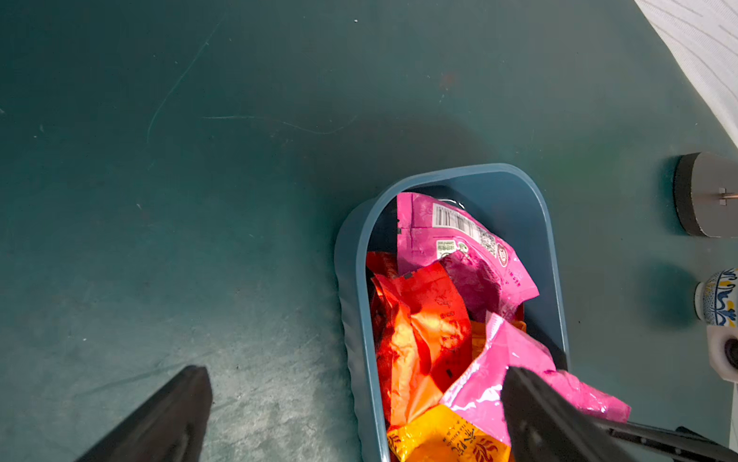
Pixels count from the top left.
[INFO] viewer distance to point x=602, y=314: 38 cm
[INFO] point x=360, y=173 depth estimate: 24 cm
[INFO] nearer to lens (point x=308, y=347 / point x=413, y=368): point x=413, y=368
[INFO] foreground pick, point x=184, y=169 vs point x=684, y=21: point x=184, y=169
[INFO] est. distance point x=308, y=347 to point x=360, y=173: 12 cm
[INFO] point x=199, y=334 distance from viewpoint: 19 cm
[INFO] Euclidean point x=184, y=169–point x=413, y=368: 17 cm
